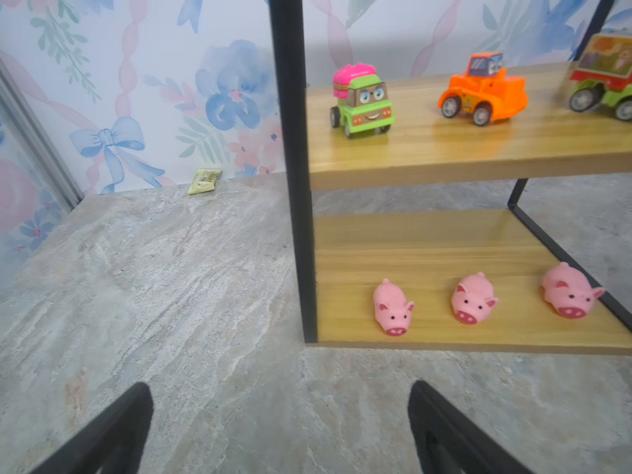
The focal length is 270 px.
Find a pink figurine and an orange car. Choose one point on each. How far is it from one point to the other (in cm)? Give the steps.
Pink figurine: at (572, 295), depth ≈ 23.7 cm
Orange car: at (485, 93), depth ≈ 16.6 cm
Offset across the image ≈ 18.6 cm
Depth offset = 23.7 − 16.6 = 7.1 cm
Distance = √(offset across the image² + depth offset²) = √(18.6² + 7.1²) = 19.9 cm
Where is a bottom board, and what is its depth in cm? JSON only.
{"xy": [419, 249], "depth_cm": 32.9}
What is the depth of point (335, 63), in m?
0.47
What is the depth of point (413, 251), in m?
0.33
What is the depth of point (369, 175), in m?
0.15
